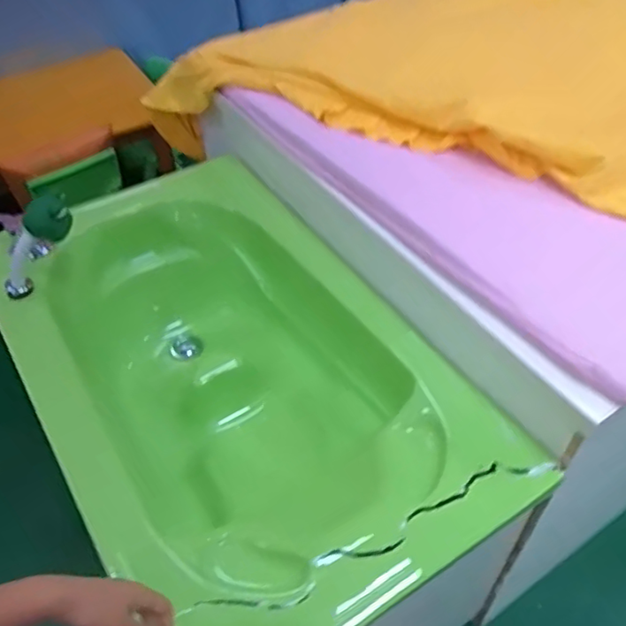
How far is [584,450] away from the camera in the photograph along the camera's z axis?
4.936 ft

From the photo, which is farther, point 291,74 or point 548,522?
point 548,522

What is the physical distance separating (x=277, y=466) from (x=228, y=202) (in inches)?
21.35

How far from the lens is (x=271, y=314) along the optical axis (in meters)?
1.265

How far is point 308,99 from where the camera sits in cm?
115.9

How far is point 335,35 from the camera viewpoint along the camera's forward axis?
121.7 cm

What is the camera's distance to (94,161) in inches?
68.83

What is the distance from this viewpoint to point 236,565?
0.732m

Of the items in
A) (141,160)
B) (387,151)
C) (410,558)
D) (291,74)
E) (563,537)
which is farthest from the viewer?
(141,160)

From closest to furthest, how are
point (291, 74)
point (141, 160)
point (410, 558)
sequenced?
point (410, 558)
point (291, 74)
point (141, 160)

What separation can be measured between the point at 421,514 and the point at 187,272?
72.3 cm

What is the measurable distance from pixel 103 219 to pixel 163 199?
0.400 ft

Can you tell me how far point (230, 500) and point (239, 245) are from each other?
1.687ft

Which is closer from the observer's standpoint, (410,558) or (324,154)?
(410,558)

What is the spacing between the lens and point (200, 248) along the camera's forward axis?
125.7 centimetres

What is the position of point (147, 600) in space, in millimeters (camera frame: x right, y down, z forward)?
(-156, 272, 558)

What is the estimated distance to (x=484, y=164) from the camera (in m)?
1.036

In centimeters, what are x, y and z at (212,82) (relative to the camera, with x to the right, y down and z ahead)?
(-20.8, -47.9, 130.1)

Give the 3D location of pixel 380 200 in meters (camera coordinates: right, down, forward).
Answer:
(0.126, -0.207, 1.116)

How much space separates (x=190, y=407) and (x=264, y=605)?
47.0 centimetres

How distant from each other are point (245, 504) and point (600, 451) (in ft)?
3.199

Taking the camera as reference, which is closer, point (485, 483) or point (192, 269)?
point (485, 483)

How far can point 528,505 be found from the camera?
77.0 cm
